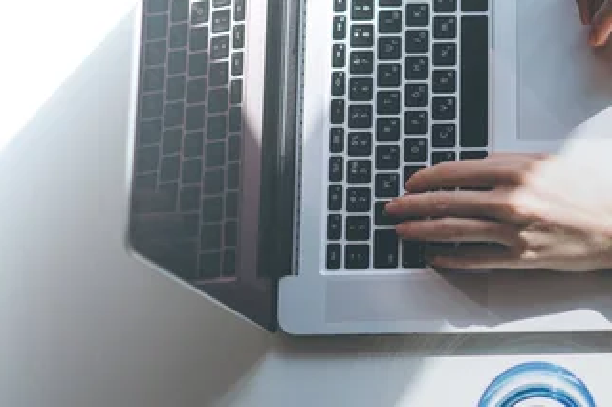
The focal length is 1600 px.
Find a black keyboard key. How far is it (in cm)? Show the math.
Location: (473, 81)
Endpoints: (473, 146), (475, 18)
Size in pixels = √((475 − 473)² + (146 − 18)²) = 128 px
True size ≈ 8.8 cm
Depth = focal length × true size ÷ size in pixels = 1600 × 8.8 ÷ 128 = 110.0 cm
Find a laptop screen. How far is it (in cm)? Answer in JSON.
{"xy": [203, 113], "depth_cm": 103.1}
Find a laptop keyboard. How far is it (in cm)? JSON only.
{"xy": [402, 54], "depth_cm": 110.7}
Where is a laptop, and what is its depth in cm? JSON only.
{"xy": [362, 50], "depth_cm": 110.8}
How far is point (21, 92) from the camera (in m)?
1.13
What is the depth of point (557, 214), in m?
1.07
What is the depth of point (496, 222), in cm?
107.4
